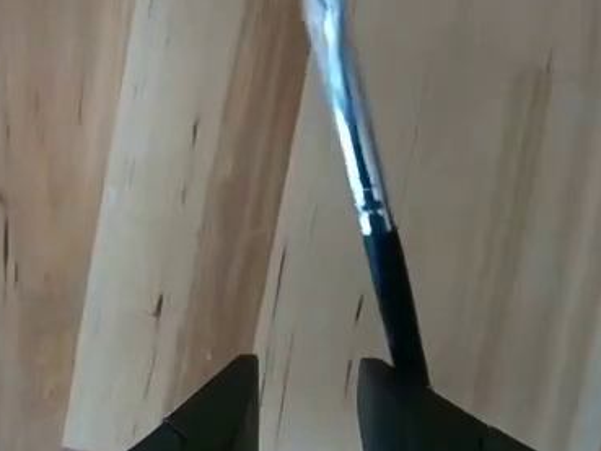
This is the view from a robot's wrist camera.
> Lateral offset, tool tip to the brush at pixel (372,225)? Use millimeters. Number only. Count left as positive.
-15
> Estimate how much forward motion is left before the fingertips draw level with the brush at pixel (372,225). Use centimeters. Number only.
2.9
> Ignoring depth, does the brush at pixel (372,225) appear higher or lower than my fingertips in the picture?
higher
